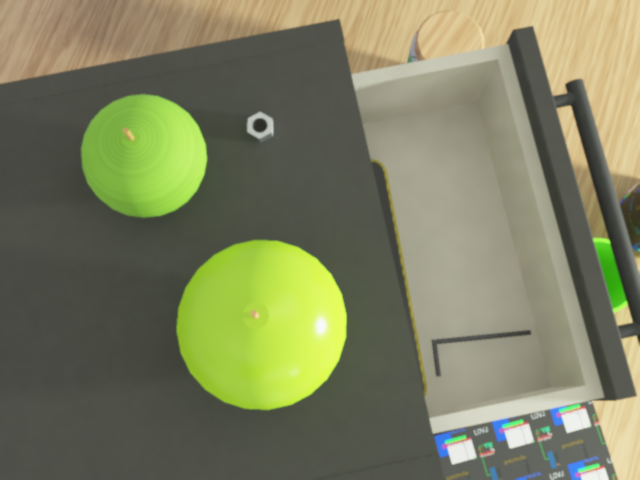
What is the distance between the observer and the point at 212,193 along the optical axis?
41.1 cm

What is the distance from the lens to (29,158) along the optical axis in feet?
1.365

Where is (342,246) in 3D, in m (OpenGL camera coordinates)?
(0.012, -0.003, -0.405)

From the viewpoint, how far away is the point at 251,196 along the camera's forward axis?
0.411m

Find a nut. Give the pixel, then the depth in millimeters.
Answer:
[256, 120], 415 millimeters

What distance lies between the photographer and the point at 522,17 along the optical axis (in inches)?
34.26

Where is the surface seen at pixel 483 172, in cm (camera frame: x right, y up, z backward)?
(10.6, 4.4, -51.2)

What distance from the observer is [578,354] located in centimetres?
42.3

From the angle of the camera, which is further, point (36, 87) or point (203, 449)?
point (36, 87)

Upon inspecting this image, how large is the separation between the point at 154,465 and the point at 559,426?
49.2 cm

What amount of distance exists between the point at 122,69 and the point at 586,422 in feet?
1.843

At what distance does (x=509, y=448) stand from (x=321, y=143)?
1.503 feet

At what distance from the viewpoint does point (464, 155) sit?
0.514m

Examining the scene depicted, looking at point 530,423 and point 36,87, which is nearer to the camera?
point 36,87

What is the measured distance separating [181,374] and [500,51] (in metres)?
0.257

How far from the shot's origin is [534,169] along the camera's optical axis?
44.4cm

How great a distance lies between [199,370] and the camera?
0.340 metres

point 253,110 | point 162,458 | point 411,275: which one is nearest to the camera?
point 162,458
